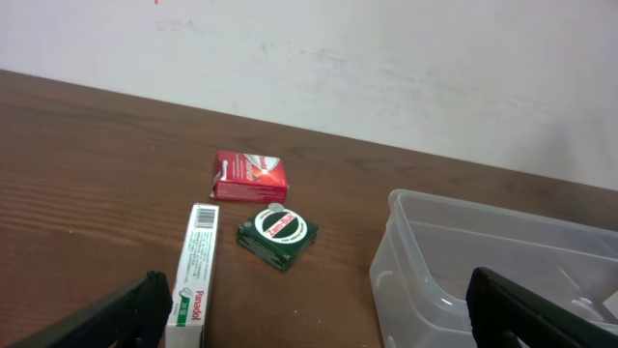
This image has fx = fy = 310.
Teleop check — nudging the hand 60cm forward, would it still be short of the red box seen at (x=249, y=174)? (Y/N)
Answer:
N
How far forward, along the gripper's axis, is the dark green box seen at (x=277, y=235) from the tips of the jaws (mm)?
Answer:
about 189mm
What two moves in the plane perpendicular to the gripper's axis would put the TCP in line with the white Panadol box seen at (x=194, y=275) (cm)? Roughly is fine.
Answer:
8cm to the left / 9cm down
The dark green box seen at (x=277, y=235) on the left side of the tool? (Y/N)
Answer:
Y
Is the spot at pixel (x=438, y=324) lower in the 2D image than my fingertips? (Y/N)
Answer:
Y
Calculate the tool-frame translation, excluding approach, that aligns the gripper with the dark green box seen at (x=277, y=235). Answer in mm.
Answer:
34mm to the left / 123mm down
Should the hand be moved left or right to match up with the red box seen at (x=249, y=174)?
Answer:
left
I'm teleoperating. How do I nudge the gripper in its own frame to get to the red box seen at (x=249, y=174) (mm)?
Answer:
76mm to the left / 97mm down / 277mm forward
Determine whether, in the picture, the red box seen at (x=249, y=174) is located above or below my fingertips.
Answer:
above
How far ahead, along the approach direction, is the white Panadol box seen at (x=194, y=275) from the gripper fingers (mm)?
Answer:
about 100mm
